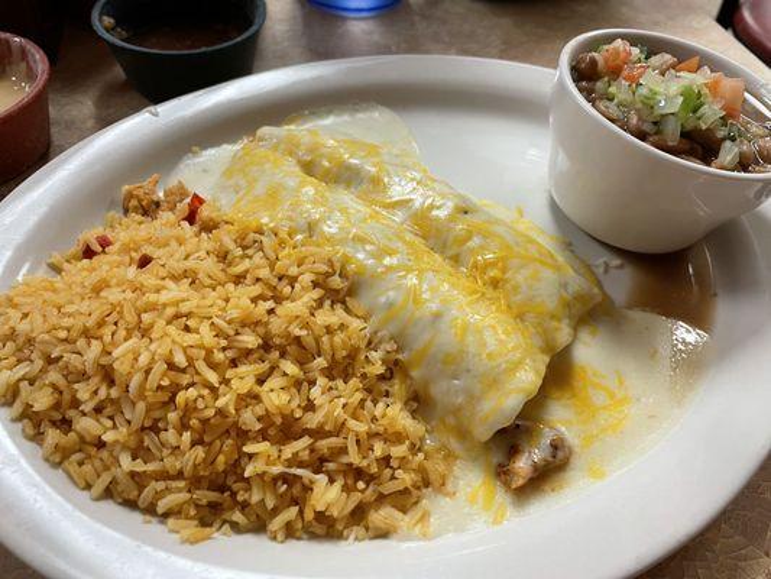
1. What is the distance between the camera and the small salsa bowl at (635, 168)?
Its depth is about 15.6 in.
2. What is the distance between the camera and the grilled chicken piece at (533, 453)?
Its depth is about 14.1 in.
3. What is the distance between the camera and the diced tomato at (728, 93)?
Its depth is about 15.9 in.
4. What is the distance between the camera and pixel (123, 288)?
Its depth is about 14.6 in.
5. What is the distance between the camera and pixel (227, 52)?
Its depth is about 19.1 in.
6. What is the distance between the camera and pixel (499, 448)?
Its depth is about 14.5 in.
